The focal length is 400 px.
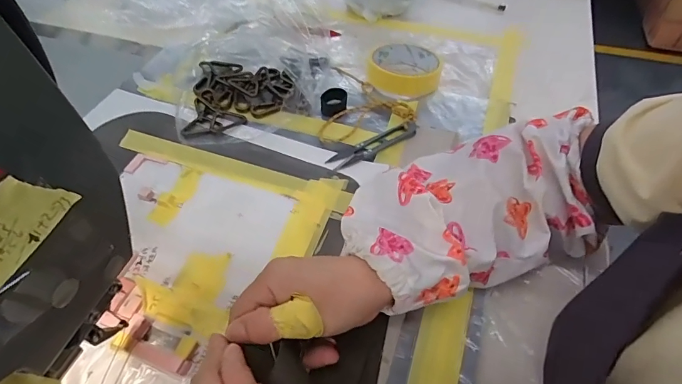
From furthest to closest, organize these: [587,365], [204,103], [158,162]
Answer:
[204,103] > [158,162] > [587,365]

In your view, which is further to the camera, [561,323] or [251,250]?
[251,250]

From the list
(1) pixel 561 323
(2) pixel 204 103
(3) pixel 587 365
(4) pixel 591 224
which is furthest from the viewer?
(2) pixel 204 103

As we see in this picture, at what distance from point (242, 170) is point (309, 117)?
0.10m

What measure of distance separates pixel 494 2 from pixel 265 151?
45.1 centimetres

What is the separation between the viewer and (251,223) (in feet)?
1.18

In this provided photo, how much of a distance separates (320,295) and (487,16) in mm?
548

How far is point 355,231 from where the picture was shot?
0.28m

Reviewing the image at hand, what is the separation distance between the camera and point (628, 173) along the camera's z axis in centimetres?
24.8

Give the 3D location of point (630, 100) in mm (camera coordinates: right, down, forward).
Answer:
(1350, -428, 1863)

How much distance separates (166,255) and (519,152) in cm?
29.7

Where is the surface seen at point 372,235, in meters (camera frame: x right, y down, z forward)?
(0.021, 0.029, 0.270)

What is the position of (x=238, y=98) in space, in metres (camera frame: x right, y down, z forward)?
(-0.118, -0.108, 0.459)

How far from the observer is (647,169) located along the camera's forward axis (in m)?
0.24

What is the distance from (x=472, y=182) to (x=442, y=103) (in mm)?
194

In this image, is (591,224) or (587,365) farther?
(591,224)

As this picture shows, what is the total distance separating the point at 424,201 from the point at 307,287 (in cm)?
9.5

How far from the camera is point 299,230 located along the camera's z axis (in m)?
0.36

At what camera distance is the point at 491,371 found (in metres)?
0.28

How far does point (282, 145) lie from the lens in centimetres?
41.6

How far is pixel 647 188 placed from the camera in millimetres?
238

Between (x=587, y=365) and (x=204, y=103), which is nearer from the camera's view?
(x=587, y=365)

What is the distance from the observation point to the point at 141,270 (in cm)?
33.2
